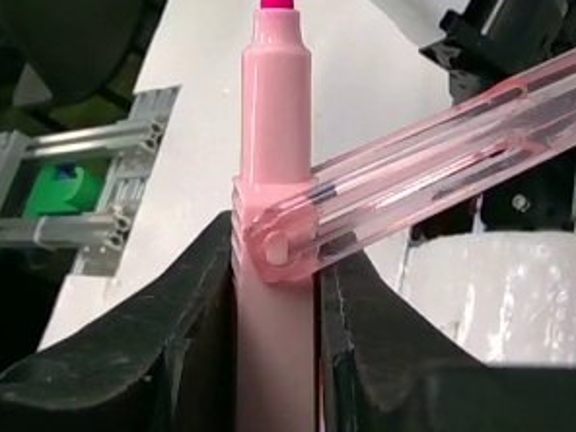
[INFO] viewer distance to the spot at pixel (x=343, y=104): 0.719 meters.
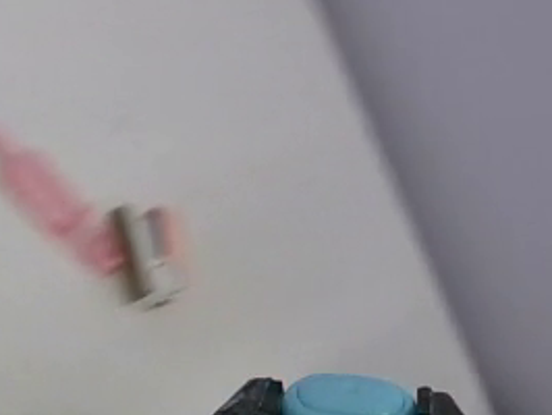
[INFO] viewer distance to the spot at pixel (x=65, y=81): 0.547 meters.
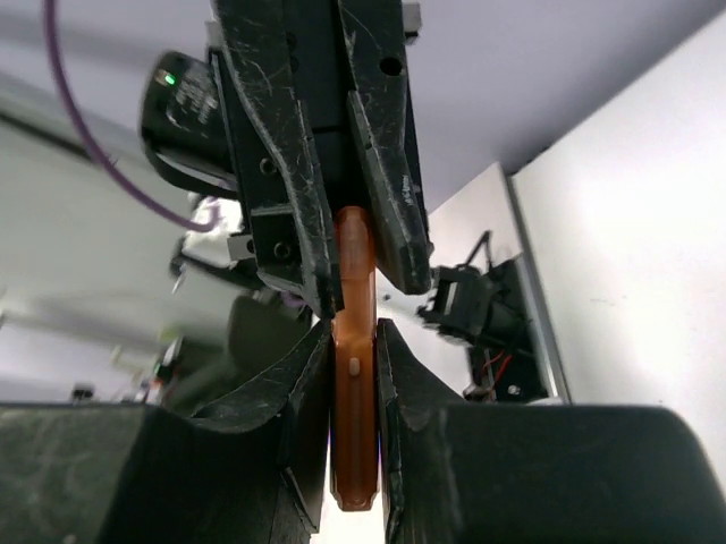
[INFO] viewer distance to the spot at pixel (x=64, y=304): 2.549 meters.
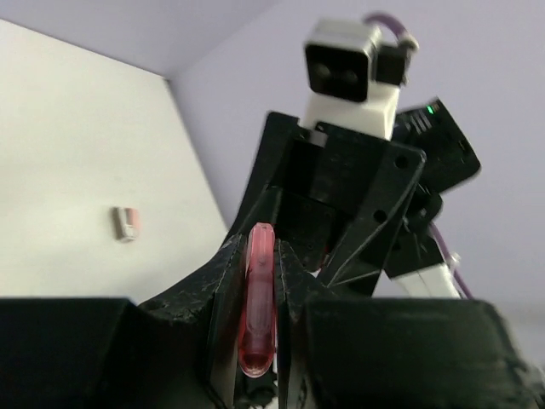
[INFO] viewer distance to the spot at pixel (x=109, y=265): 0.547 meters.
